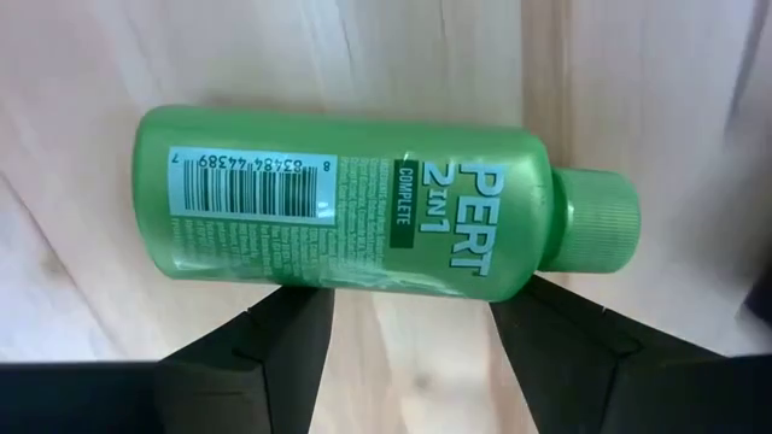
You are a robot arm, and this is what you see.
What's the left-right separation from the fingertips to the small dark label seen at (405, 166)? Tell me briefly.
=> About 7 mm left, I think.
how much do we translate the arm in the plane perpendicular to the gripper's axis to target the green tube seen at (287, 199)
Tell me briefly.
=> Roughly 26 mm left and 35 mm up.
For the hand to aim right at the small dark label, up or down according to its camera? Tell me briefly.
=> The answer is up.
